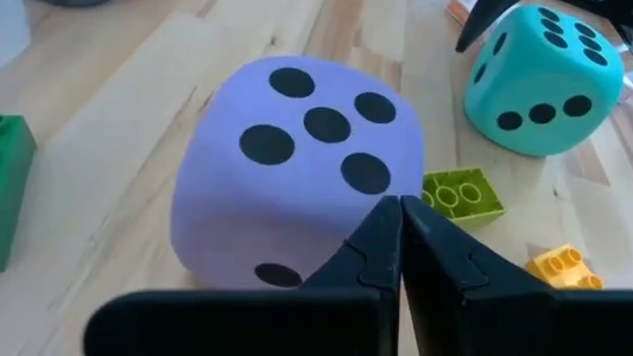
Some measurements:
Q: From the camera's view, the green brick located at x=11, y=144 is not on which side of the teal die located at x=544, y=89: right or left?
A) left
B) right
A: B
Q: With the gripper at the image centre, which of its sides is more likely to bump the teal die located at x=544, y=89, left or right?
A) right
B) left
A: A
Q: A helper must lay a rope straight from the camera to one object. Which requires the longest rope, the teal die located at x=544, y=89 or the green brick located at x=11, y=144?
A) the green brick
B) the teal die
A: B
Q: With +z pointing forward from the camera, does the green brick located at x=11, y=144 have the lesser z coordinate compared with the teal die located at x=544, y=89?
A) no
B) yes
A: B
